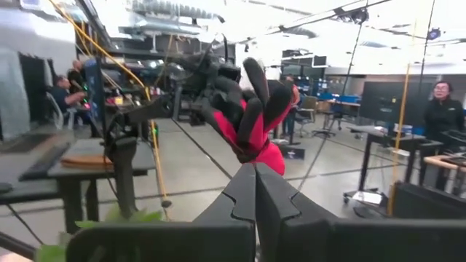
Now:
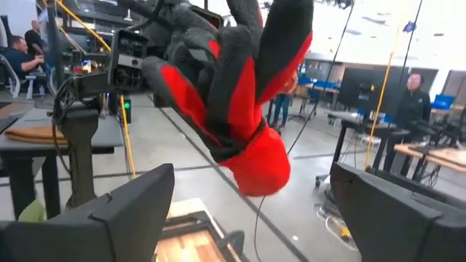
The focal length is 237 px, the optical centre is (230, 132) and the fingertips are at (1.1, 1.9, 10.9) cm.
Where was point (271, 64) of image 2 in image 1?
[273, 112]
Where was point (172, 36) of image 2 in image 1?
[207, 83]
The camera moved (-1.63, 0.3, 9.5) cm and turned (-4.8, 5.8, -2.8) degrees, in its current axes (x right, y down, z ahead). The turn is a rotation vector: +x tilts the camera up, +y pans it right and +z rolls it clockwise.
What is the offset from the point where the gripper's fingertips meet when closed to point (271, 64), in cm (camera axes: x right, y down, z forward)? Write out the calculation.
Same point in image 1: (273, 112)
Lens distortion: small
Without the rotation = (273, 112) rotated by (4.8, -5.8, 2.8) degrees = (250, 94)
Disparity in y = 94 - 64 = 30 px
Pixels from centre = 94 - 132 = -38 px
Depth = (focal length · move down - pixels from centre · move ahead) / disparity = (237 · 0.3 - (-38) · 9.5) / 30 = (71.1 - (-361)) / 30 = 432.1 / 30 = 14.4 cm
Right of the camera = (x - centre x) · depth / focal length = (271 - 230) · 14.4 / 237 = 2.5 cm
Down from the camera = (y - centre y) · depth / focal length = (64 - 132) · 14.4 / 237 = -4.1 cm
Offset = (right, down, depth) - fingertips = (2.5, -4.1, 14.4) - (1.1, 1.9, 10.9) = (1.4, -6.0, 3.5) cm
Between the fingers? no
